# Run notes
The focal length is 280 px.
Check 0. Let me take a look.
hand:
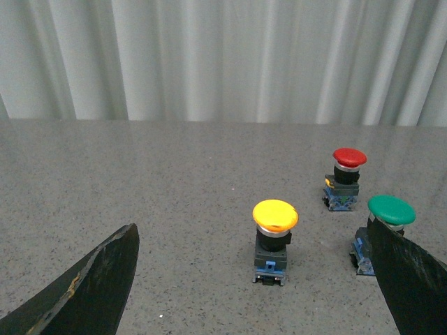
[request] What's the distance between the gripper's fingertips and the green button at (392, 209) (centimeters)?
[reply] 20.2
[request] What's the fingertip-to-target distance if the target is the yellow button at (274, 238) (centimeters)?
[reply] 14.6
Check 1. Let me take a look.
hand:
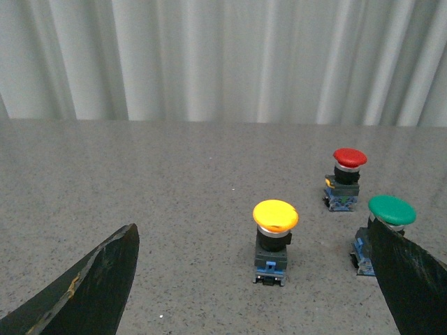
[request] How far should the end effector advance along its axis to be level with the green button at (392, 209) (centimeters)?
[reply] 11.7
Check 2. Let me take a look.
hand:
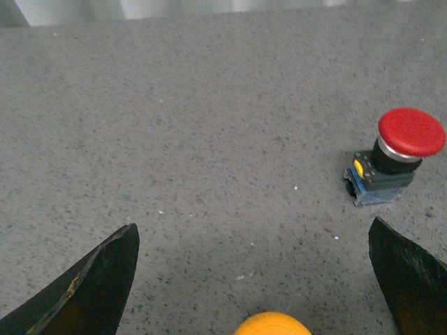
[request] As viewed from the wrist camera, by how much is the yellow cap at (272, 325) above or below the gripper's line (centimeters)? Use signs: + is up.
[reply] -4.5
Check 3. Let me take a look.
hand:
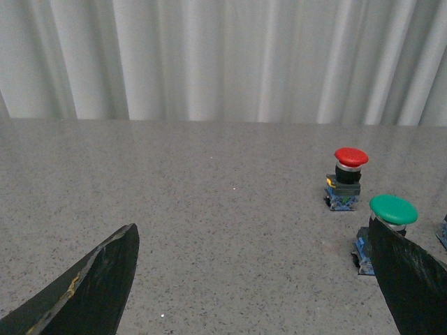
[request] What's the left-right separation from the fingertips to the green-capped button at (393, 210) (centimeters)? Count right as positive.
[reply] +14.0
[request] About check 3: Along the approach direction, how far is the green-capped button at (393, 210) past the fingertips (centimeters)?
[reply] 11.6
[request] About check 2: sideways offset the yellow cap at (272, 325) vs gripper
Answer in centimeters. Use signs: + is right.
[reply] +1.0
